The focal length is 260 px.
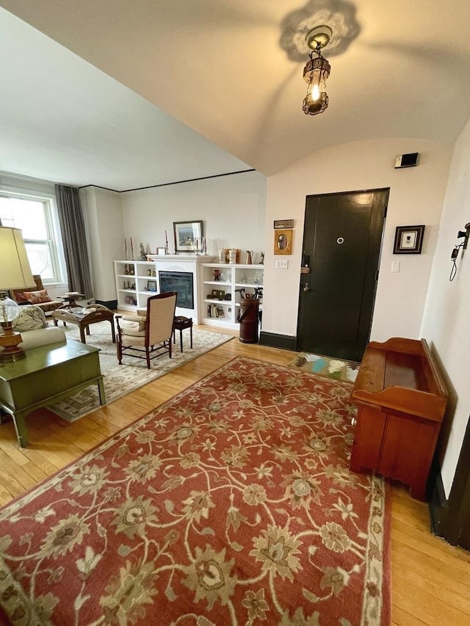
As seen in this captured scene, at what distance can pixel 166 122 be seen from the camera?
9.02 ft

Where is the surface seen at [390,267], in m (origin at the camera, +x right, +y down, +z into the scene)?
(1.73, -0.51, 2.88)

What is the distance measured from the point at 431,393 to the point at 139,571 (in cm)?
162

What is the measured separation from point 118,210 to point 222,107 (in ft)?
16.9

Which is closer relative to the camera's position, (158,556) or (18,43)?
(158,556)

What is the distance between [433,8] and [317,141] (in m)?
1.57

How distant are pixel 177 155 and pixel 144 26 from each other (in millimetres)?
2610

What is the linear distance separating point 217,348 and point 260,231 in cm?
225

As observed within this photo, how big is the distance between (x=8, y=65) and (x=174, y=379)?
2927mm

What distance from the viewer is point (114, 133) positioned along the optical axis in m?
3.05

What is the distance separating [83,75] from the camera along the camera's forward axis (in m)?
2.05

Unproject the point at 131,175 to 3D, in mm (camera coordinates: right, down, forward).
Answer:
(-1901, -2526, 4723)

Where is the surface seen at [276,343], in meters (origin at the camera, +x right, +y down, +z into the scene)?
(0.61, 0.45, 3.79)

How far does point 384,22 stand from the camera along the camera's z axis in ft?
4.36

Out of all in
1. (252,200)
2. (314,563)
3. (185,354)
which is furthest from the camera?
(252,200)

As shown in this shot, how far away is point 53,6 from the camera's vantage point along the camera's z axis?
115cm

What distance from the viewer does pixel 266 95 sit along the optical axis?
1.90 meters

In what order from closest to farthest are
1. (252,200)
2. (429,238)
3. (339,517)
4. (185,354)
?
(339,517) → (429,238) → (185,354) → (252,200)

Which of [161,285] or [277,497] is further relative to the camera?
[161,285]

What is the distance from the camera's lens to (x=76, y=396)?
247 centimetres

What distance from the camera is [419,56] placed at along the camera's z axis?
1540 mm

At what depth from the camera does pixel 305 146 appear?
2.83m

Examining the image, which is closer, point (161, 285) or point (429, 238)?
point (429, 238)
